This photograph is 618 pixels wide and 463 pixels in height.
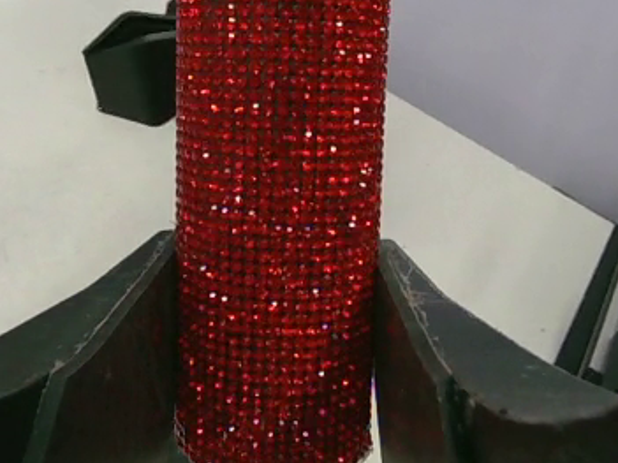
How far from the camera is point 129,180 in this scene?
58.8 centimetres

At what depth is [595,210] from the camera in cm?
78.9

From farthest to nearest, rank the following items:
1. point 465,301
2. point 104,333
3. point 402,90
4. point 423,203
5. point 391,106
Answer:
point 402,90 > point 391,106 > point 423,203 > point 465,301 > point 104,333

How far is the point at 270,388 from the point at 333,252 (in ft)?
0.081

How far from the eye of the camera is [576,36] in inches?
27.42

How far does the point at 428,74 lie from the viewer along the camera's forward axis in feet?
2.632

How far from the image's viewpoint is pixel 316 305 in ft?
0.381

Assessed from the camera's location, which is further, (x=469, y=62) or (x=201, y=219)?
(x=469, y=62)

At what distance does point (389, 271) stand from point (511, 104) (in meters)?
0.703

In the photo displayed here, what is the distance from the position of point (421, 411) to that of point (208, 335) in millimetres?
45

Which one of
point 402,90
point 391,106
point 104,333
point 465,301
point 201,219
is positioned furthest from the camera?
point 402,90

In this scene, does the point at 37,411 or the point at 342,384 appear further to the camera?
the point at 342,384

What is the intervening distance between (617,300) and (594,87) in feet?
0.741

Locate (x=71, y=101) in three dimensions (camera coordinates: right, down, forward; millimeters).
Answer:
(-223, -122, 637)

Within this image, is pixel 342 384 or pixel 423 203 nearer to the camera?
pixel 342 384

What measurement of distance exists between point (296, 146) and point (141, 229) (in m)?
0.466

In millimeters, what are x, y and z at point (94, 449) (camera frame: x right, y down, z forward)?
(-27, 27, 89)

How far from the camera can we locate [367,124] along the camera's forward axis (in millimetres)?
116

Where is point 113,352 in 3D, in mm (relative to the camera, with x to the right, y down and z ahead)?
(-26, 16, 94)

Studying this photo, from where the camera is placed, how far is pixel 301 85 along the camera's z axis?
0.108 m

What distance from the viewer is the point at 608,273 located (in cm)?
66.6

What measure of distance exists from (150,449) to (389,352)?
0.044 metres

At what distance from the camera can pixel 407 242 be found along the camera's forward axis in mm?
624
